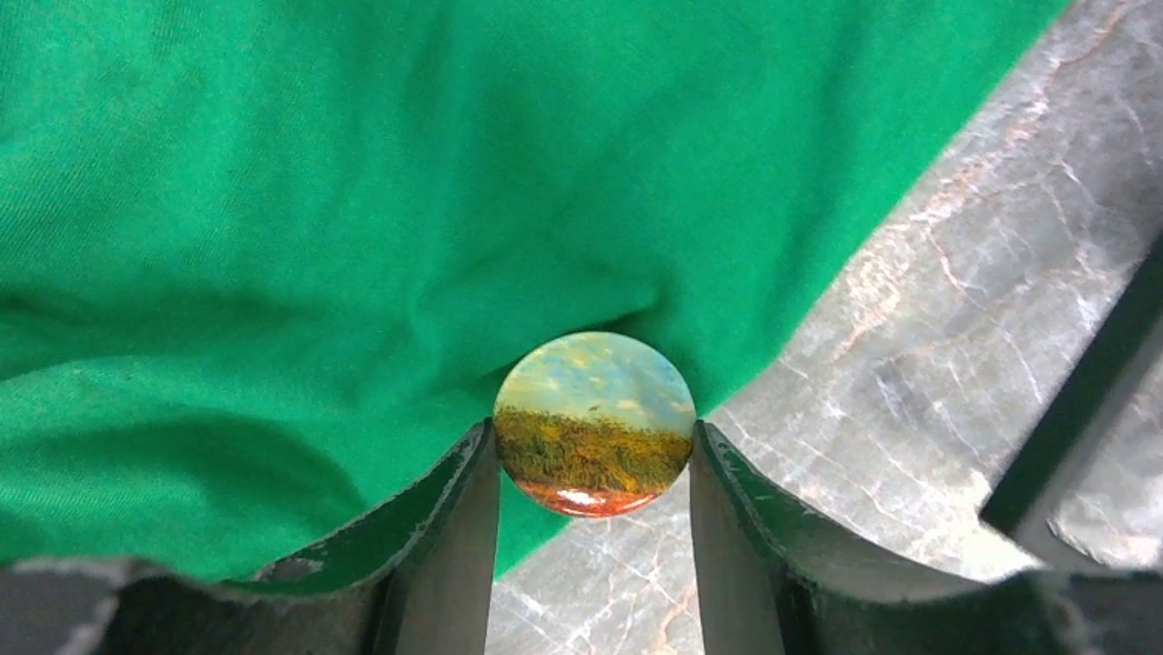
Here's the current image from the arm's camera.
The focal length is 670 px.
> Find the true width of the brooch.
I'd estimate 4.2 centimetres.
> What's the distance to the brooch from the camera position?
13.9 centimetres, roughly.
